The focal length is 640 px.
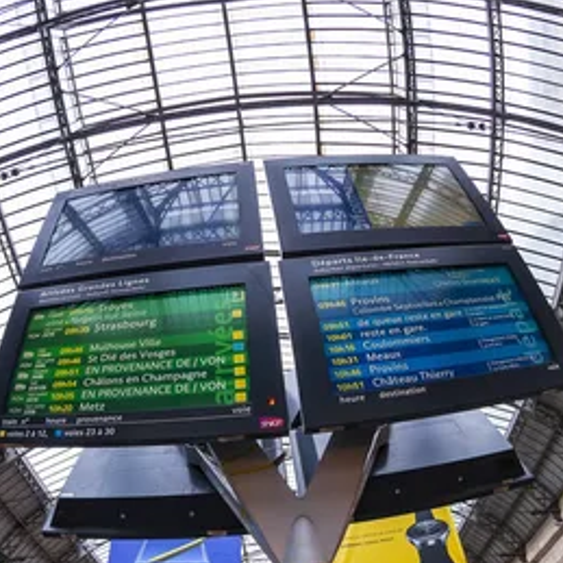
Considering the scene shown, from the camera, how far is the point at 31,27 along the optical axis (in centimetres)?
1593

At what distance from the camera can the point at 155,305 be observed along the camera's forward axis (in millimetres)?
4472

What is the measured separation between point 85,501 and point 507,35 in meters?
15.8

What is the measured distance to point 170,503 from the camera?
14.3ft

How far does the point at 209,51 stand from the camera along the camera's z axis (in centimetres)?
1803

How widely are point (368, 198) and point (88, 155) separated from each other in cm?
1450

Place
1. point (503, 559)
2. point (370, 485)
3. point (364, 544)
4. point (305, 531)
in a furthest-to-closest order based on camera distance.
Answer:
point (503, 559) > point (364, 544) > point (370, 485) > point (305, 531)

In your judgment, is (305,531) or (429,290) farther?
(429,290)

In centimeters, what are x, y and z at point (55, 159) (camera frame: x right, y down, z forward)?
(-635, -336, 1776)

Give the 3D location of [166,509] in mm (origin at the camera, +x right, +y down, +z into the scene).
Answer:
(-825, 1634, 4373)

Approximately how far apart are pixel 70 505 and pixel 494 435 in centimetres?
312

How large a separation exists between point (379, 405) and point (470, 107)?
1554cm

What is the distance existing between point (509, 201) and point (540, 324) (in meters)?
15.0

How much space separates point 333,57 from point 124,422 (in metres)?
16.5

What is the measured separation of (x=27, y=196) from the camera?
17.9 metres

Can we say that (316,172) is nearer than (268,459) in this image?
No

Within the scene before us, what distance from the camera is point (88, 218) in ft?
17.9

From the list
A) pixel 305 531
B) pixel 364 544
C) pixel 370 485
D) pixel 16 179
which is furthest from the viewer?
pixel 16 179

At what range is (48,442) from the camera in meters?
3.83

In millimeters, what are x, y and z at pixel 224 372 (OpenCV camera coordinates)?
(-357, 573, 3909)

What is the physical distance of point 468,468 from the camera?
4609 millimetres

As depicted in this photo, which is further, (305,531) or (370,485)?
(370,485)

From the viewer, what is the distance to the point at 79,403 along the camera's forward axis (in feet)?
12.9
